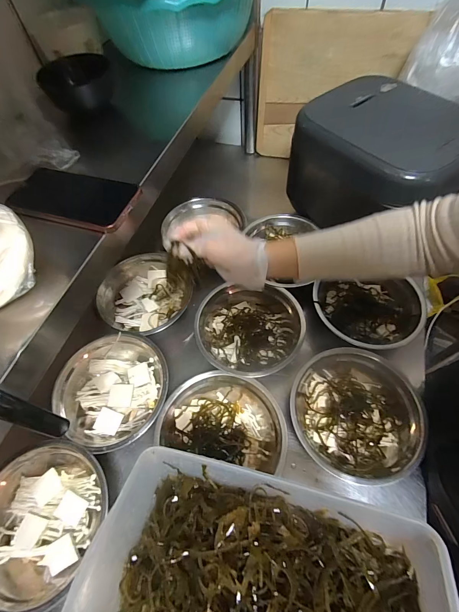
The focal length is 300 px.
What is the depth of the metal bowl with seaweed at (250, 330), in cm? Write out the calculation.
Opposite edges: (194, 330), (306, 330)
Real size ≈ 20.9 cm
Size in pixels = 306 - 194 = 112 px
Distance from the camera = focal length × real size / size in pixels = 300 × 20.9 / 112 = 56.0 cm
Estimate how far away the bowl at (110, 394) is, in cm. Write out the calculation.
Opposite edges: (110, 335), (110, 452)
Real size ≈ 19.6 cm
Size in pixels = 452 - 335 = 117 px
Distance from the camera = focal length × real size / size in pixels = 300 × 19.6 / 117 = 50.3 cm
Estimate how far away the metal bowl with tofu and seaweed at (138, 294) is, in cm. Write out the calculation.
Opposite edges: (96, 294), (192, 294)
Real size ≈ 19.3 cm
Size in pixels = 192 - 96 = 96 px
Distance from the camera = focal length × real size / size in pixels = 300 × 19.3 / 96 = 60.3 cm
